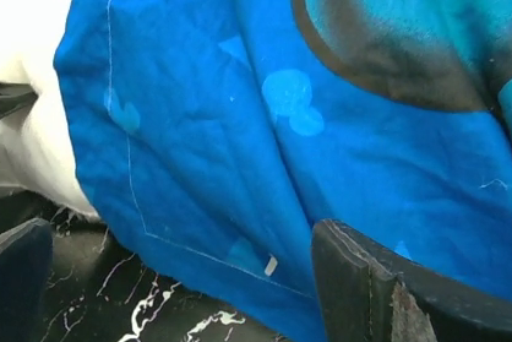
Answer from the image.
Looking down the gripper's axis, the fingertips are behind the pillow at 23,34 by 18.5 cm.
With respect to the gripper tips, the lateral displacement of the pillow at 23,34 is 10.7 cm left.
